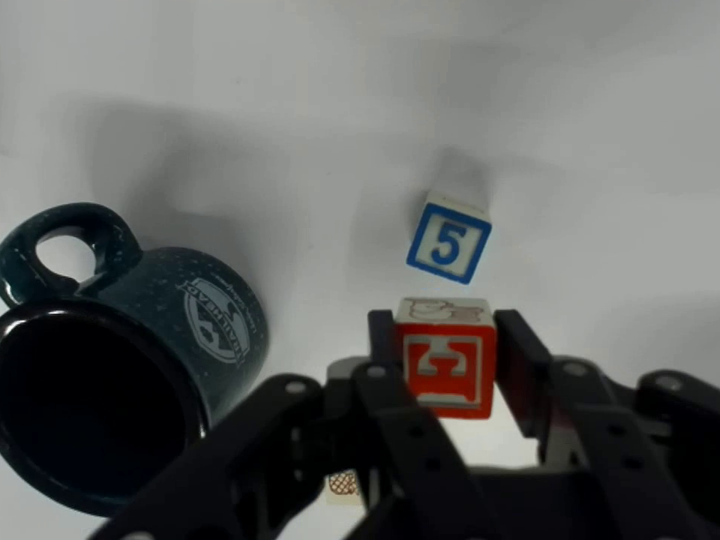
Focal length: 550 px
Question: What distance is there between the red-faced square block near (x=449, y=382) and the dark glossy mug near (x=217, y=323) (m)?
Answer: roughly 0.123m

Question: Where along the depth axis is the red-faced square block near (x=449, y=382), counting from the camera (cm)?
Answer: roughly 16.4cm

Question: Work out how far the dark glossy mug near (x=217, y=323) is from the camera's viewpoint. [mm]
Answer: roughly 246mm

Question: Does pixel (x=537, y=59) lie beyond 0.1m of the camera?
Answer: yes

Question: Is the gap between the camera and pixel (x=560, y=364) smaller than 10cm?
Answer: no

